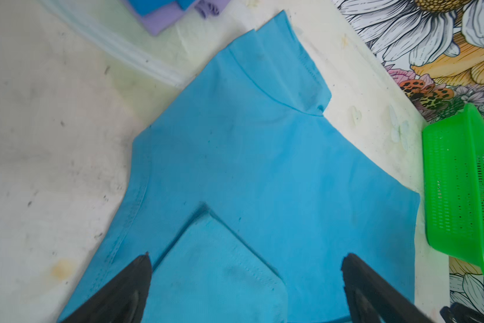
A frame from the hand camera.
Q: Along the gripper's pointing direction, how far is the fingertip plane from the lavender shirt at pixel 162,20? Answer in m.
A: 0.152
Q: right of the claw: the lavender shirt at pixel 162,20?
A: No
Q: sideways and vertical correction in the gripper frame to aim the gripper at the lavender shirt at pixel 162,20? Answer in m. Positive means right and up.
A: -0.076, 0.109
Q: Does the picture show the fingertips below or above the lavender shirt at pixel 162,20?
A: Below
